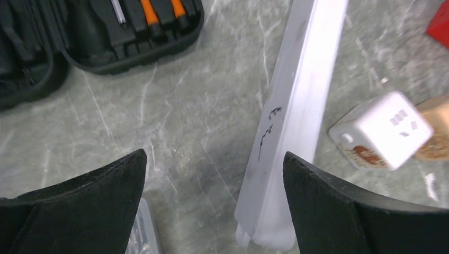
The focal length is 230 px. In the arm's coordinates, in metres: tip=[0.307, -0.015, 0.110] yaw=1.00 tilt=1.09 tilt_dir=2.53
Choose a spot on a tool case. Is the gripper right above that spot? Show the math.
Tool case: at (105, 36)
Where the gripper would land: (210, 162)
Offset right in the picture ≈ -0.115 m
Offset up in the picture ≈ 0.128 m
Picture right, in the arm's axes = (cos(yaw), sin(yaw)) = (cos(1.00), sin(1.00)) = (0.540, 0.841)
Picture up, in the arm's axes = (-sin(yaw), cos(yaw)) = (-0.841, 0.540)
Move = offset right × picture right + offset up × picture up = -0.115 × (0.540, 0.841) + 0.128 × (-0.841, 0.540) = (-0.170, -0.028) m
Goal = tip + move = (0.307, -0.015) + (-0.170, -0.028) = (0.137, -0.043) m
Length of the move = √((-0.170)² + (-0.028)²) = 0.172 m
Lined up (within 0.02 m)? 0.172 ≥ 0.02, so no
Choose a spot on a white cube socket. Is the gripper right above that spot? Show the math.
White cube socket: at (382, 132)
Where the gripper would land: (210, 162)
Offset right in the picture ≈ 0.153 m
Offset up in the picture ≈ 0.027 m
Picture right, in the arm's axes = (cos(yaw), sin(yaw)) = (cos(1.00), sin(1.00)) = (0.540, 0.841)
Picture up, in the arm's axes = (-sin(yaw), cos(yaw)) = (-0.841, 0.540)
Move = offset right × picture right + offset up × picture up = 0.153 × (0.540, 0.841) + 0.027 × (-0.841, 0.540) = (0.060, 0.143) m
Goal = tip + move = (0.307, -0.015) + (0.060, 0.143) = (0.367, 0.128) m
Length of the move = √(0.060² + 0.143²) = 0.155 m
Lined up (within 0.02 m)? 0.155 ≥ 0.02, so no
